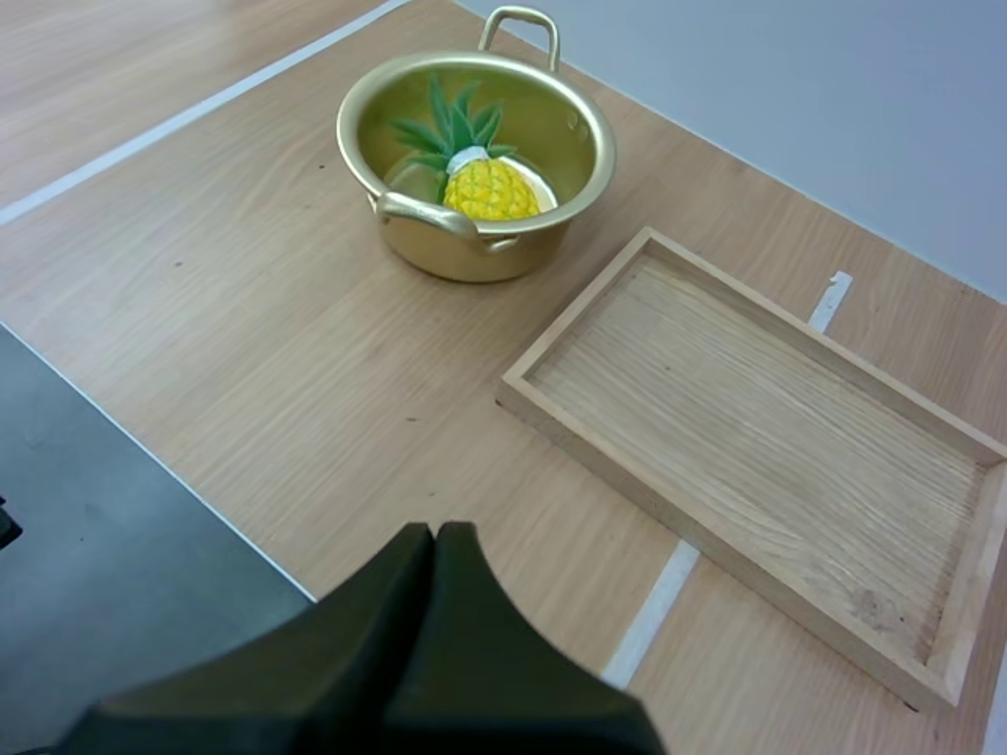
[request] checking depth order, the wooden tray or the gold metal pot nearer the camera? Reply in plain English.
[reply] The closer one is the wooden tray.
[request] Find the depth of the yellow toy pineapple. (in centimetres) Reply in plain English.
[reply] I'd estimate 36.6 centimetres.
